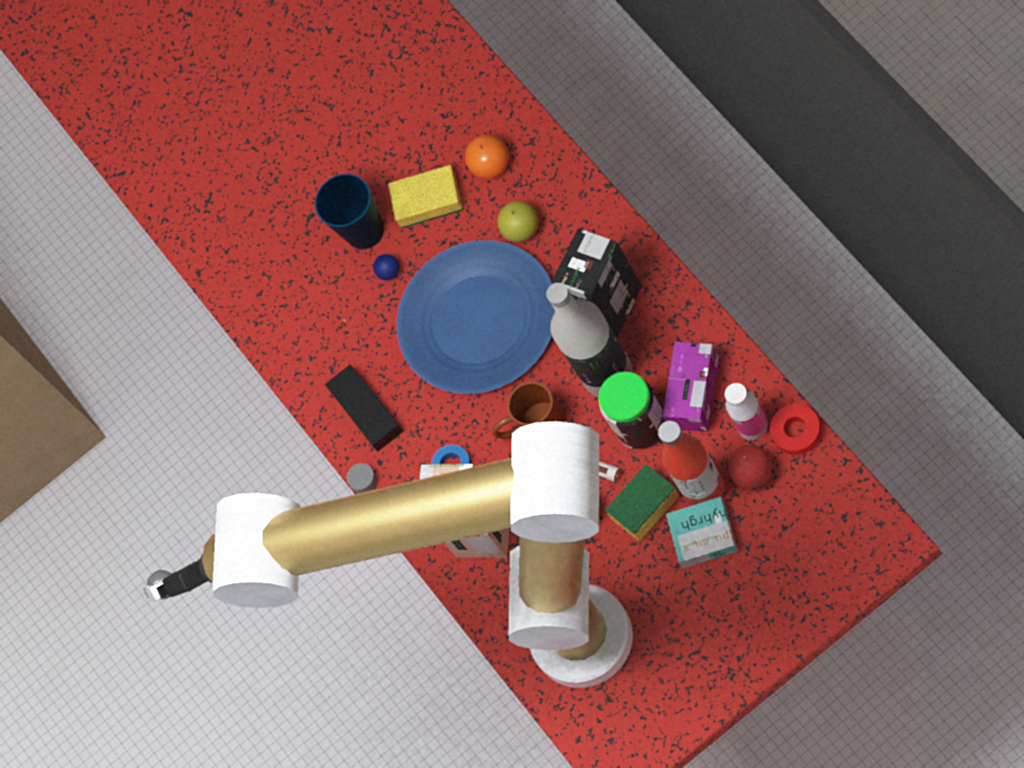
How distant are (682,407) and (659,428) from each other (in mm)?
203

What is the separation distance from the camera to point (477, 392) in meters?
4.91

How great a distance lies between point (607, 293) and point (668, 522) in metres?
0.34

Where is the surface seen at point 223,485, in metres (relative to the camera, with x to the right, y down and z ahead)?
(-0.495, 0.174, 5.790)

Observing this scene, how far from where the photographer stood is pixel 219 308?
200.12 inches

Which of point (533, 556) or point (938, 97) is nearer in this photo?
point (533, 556)

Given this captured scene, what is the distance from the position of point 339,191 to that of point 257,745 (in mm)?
1074

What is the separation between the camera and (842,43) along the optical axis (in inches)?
175.65

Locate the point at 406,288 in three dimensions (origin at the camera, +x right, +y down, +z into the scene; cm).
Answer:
(-15.6, -14.1, 499.7)

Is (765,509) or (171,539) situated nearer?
(765,509)

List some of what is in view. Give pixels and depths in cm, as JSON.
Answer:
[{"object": "sponge", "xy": [426, 196], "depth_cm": 502.4}, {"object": "ball", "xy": [386, 267], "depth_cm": 499.4}]

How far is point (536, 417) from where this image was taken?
4.88 meters

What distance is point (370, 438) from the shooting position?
4907mm

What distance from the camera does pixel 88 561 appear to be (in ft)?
19.04

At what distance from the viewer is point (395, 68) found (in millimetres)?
5157

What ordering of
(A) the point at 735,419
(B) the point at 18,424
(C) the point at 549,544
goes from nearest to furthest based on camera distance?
(C) the point at 549,544 < (A) the point at 735,419 < (B) the point at 18,424

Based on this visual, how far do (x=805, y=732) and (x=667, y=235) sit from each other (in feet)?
3.00

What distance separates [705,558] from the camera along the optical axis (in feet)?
15.51
